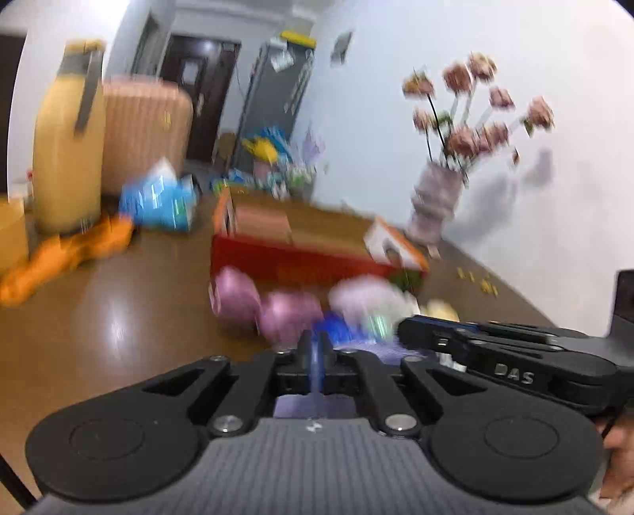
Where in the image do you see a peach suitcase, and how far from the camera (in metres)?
(147, 131), 0.460 metres

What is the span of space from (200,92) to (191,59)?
60.2cm

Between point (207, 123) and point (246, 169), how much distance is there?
184.4 centimetres

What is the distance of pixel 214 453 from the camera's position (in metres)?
0.049

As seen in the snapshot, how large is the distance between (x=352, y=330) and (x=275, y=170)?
2.294m

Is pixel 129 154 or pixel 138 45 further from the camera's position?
pixel 138 45

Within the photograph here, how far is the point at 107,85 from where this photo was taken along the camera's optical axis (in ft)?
1.350

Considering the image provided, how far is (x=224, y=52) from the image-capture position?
3.555 metres

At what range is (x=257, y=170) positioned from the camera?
2805 mm

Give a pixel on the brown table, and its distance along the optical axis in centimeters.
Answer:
(119, 317), 25.8 centimeters

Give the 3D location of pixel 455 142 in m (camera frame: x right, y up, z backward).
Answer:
(0.316, 0.276, -0.575)

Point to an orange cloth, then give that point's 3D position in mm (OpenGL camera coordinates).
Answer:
[67,254], at (-334, 13, -295)

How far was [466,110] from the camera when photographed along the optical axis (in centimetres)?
89.7

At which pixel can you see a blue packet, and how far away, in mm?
(163,198), 441 mm

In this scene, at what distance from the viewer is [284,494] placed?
0.039 meters

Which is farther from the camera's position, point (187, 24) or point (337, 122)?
point (187, 24)

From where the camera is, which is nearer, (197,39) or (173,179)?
(173,179)

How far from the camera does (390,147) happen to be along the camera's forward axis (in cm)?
136.7

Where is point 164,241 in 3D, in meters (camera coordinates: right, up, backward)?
(-0.239, 0.035, -0.424)

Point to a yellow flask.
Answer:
[63, 151]

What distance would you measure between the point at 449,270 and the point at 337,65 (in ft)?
6.990

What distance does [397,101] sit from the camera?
1313mm
